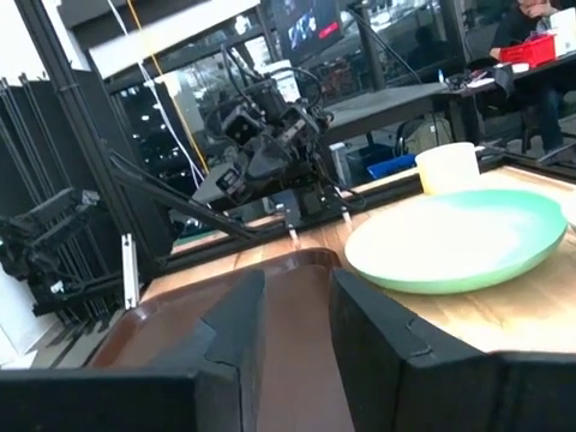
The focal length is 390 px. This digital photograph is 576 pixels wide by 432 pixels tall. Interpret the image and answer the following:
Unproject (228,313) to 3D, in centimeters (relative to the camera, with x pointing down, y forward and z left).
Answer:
(1.9, 7.5, 1.2)

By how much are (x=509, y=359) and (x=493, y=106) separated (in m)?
3.316

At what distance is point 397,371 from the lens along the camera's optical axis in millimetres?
62

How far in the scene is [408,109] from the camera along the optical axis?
1.152 metres

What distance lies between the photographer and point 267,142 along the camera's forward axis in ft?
1.929

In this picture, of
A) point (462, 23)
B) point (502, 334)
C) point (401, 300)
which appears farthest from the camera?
point (462, 23)

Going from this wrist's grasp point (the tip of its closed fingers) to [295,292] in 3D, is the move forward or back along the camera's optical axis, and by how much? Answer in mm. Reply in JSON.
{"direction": "forward", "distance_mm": 448}

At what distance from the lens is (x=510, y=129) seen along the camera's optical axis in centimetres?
306.1

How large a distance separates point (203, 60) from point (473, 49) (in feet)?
7.353

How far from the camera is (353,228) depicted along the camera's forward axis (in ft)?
2.390

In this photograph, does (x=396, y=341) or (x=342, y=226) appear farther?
(x=342, y=226)

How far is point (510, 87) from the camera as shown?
95.30 inches

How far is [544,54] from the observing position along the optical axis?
8.166 feet

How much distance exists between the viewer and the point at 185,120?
353.6cm

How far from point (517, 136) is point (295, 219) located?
290.8 cm

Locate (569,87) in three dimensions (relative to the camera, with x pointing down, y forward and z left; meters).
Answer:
(-0.877, 2.759, -1.904)

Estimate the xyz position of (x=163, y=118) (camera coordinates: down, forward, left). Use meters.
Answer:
(-0.907, 3.513, 1.155)

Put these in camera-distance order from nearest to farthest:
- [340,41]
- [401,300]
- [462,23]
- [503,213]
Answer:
[401,300], [503,213], [340,41], [462,23]

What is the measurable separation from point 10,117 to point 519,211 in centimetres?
312.4

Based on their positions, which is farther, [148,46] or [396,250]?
[148,46]

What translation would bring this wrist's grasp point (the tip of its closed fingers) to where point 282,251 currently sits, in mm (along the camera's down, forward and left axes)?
(48, 624, 14)

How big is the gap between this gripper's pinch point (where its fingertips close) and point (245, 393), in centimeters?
4.6

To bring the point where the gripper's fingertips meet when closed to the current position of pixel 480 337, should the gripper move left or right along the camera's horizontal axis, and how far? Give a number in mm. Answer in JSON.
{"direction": "right", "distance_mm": 172}

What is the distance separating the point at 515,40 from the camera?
8.783 feet

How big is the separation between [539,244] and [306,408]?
323 mm

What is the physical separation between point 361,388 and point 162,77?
3.803 meters
